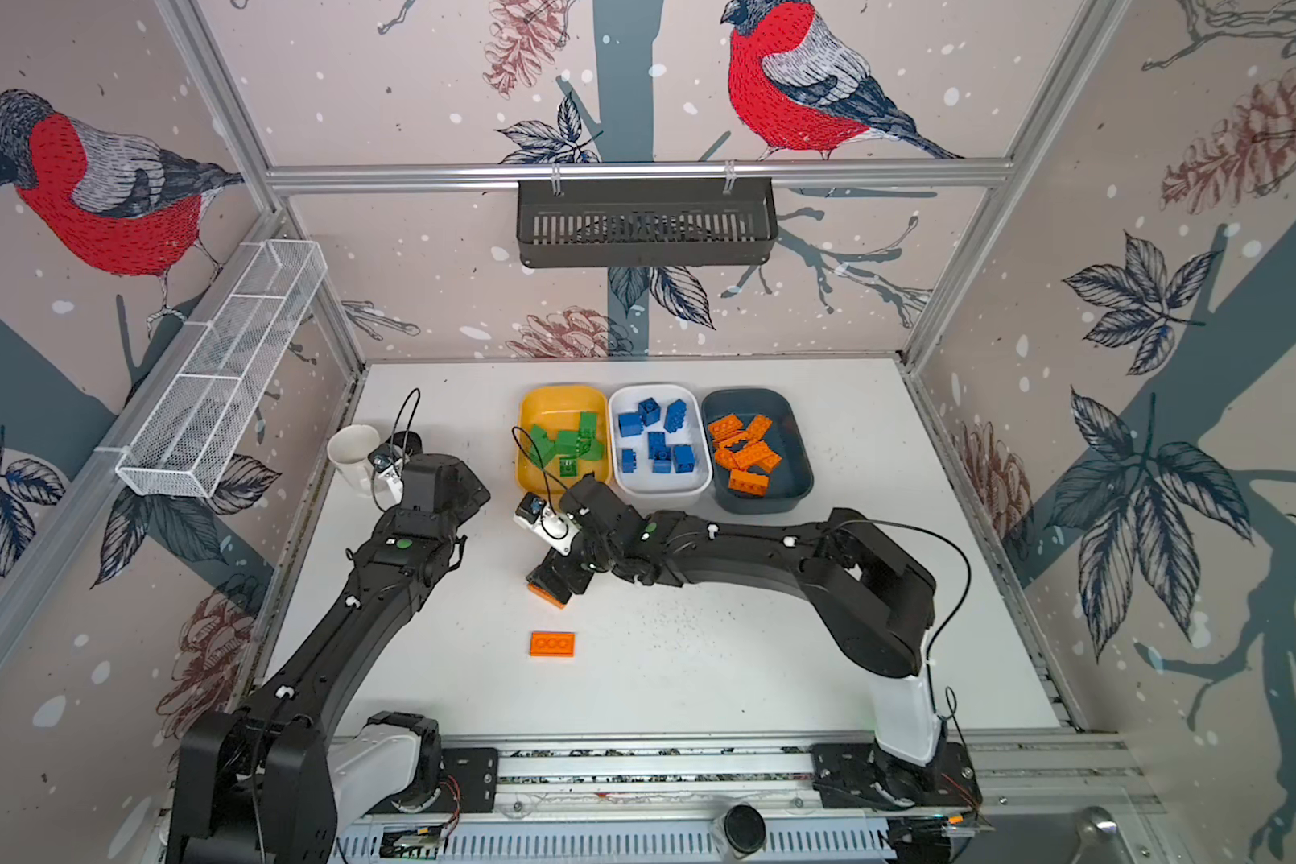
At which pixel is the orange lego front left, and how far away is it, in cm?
(543, 642), 85.4 cm
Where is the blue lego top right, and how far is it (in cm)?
(684, 457), 105.2 cm
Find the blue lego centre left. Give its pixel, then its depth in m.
(630, 423), 1.128 m
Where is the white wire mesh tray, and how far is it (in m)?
(262, 297), 0.894 m
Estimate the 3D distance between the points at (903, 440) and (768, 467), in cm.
27.6
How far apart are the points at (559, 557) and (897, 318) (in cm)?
87.8
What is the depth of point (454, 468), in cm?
67.4
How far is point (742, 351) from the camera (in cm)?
126.2
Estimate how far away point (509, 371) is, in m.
1.239
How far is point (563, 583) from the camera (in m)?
0.792
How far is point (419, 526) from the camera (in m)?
0.651
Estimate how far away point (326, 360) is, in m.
1.188
